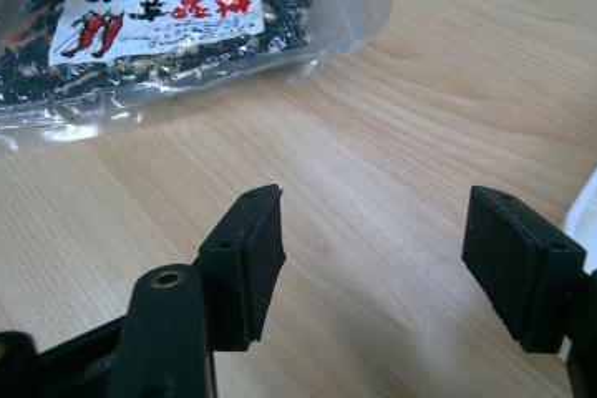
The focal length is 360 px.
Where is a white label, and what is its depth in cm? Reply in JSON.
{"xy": [110, 29], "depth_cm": 20.4}
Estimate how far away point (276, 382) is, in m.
0.125
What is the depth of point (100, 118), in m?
0.191
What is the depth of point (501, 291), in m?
0.087
